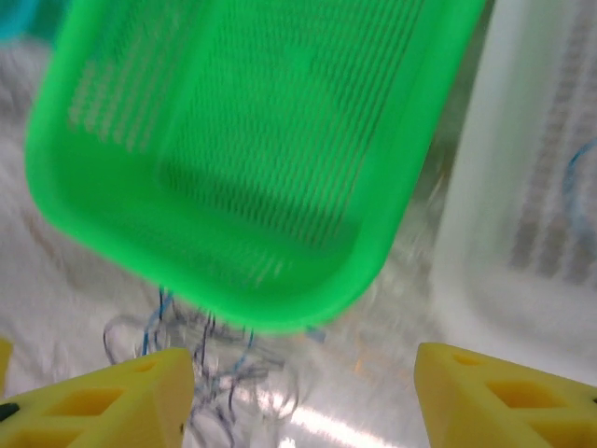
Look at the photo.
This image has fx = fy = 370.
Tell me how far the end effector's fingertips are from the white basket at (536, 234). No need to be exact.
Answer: Around 21 centimeters, I'd say.
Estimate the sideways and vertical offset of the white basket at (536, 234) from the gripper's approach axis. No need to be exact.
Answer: Move 15 centimeters to the right and 3 centimeters down.
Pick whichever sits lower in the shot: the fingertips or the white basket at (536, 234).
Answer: In the shot, the fingertips appear lower than the white basket at (536, 234).
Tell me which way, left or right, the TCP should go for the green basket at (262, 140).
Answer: Left.
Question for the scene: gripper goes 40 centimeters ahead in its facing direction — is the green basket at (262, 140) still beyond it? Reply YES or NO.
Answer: NO
